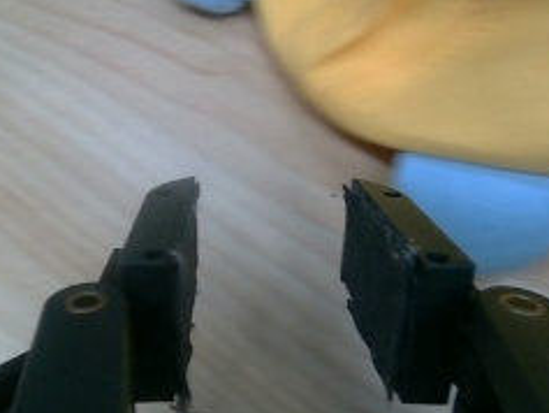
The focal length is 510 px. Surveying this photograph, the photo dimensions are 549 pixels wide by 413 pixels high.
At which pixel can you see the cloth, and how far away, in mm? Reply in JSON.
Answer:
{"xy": [482, 35], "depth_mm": 137}

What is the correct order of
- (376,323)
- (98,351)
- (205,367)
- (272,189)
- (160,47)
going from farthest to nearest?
(160,47), (272,189), (205,367), (376,323), (98,351)

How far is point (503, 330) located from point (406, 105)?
87mm

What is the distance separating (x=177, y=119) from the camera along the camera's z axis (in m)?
0.16

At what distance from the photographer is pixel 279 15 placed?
0.17m

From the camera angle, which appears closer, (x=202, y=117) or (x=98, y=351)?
(x=98, y=351)

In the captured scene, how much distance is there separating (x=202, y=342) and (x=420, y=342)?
0.231 feet

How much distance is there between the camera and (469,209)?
0.13 metres

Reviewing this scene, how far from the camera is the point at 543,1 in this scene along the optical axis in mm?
128

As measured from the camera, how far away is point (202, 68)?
0.17 m

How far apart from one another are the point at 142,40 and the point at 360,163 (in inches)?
3.50

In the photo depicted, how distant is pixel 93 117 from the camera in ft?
0.53

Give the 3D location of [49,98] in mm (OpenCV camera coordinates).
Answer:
(-76, -37, 163)

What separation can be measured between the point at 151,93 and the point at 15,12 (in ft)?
0.22

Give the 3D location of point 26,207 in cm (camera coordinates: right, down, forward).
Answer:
(-7.5, 0.0, 14.5)

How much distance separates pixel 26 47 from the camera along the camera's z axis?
0.564 feet

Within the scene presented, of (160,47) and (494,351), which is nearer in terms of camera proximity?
(494,351)

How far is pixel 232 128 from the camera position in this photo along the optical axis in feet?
0.54
